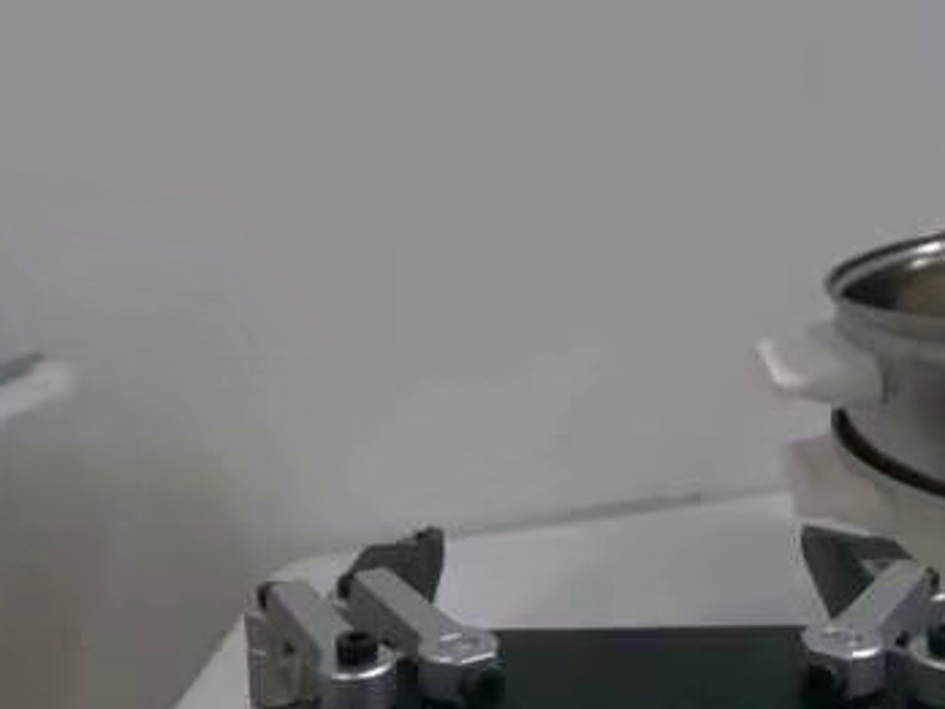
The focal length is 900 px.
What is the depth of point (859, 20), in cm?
67.1
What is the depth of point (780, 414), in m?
0.740
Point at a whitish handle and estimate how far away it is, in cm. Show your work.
Location: (821, 368)
Edges: (766, 373), (874, 358)
Size in pixels = sqrt((874 - 766)**2 + (373 - 358)**2) = 109 px
Actual size ~ 4.8 cm
Distance from the camera = focal length * actual size / size in pixels = 900 * 4.8 / 109 = 39.6 cm
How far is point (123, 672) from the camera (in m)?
0.797
